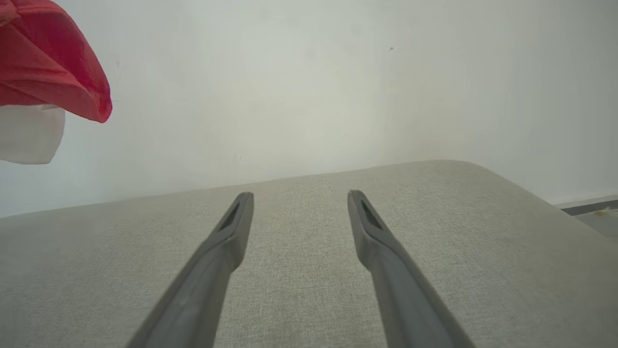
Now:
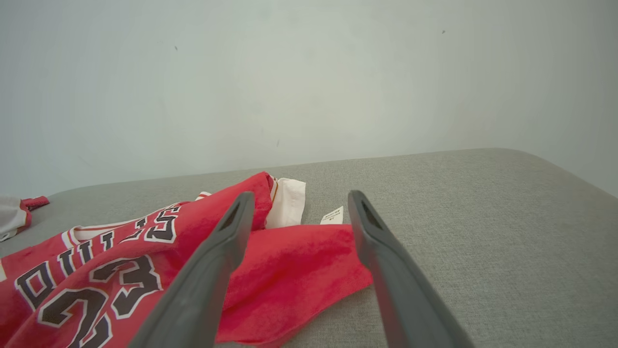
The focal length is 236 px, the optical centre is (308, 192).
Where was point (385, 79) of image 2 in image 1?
[337, 94]
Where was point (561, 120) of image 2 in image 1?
[504, 130]
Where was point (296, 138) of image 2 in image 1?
[252, 154]
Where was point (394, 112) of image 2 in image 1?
[349, 126]
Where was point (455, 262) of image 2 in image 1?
hidden
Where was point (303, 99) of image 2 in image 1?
[257, 115]
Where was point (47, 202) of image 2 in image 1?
out of view
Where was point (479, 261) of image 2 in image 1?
hidden
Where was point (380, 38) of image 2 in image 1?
[330, 55]
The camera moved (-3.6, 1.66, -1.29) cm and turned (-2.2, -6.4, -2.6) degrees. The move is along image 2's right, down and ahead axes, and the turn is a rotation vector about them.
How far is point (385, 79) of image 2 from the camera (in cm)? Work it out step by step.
Same point in image 1: (337, 94)
Lens distortion: small
Without the rotation = (337, 94) rotated by (2.2, 6.4, 2.6) degrees = (370, 83)
Parallax in x = 370 - 385 = -15 px
Pixels from centre = 370 - 308 = 62 px
Depth = (focal length * move right - pixels from centre * move ahead) / parallax = (236 * (-3.6) - 62 * (-1.29)) / (-15) = (-849.6 - (-79.98)) / (-15) = -769.62 / (-15) = 51.3 cm
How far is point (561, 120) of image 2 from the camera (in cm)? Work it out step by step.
Same point in image 1: (504, 130)
Lens distortion: too large to triangulate
Depth ~ 52.3 cm
